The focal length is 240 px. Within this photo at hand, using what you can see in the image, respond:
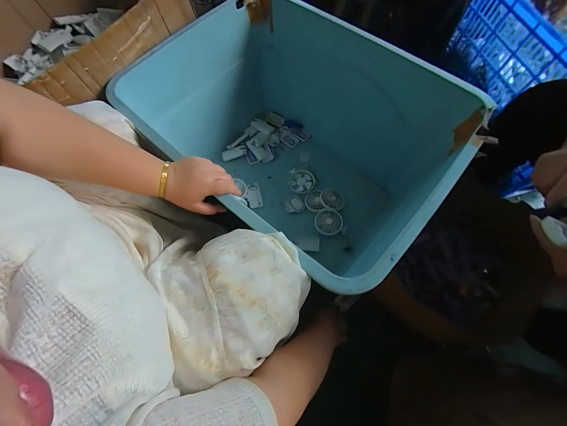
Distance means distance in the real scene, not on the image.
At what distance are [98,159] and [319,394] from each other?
71.4 cm

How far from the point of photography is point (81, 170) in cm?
35.2

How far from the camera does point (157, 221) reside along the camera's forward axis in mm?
507

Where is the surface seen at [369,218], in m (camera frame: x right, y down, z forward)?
(0.287, 0.019, 0.810)

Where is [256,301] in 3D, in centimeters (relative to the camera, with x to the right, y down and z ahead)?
(-3.6, 11.6, 32.0)

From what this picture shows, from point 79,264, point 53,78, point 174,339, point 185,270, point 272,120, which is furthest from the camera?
point 272,120

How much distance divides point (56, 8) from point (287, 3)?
27.11 inches

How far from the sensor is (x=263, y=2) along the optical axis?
637 millimetres

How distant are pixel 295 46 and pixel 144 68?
412 millimetres

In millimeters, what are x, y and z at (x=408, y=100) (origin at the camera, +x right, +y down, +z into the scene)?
(326, -295, 637)

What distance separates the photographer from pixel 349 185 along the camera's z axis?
852 mm

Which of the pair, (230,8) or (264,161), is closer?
(230,8)

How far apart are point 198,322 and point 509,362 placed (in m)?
0.642

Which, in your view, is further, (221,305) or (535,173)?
(535,173)

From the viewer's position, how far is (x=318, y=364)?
0.421 metres

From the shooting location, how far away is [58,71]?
45.8cm

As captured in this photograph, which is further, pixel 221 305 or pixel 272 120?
pixel 272 120

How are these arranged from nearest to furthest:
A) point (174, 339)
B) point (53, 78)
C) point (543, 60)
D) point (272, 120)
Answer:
1. point (174, 339)
2. point (53, 78)
3. point (543, 60)
4. point (272, 120)

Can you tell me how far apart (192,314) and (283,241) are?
0.529ft

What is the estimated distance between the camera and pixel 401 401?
1.819 ft

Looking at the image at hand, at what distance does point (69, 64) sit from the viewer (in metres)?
0.459

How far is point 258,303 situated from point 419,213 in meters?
0.296

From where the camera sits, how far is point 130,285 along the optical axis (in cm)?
25.6
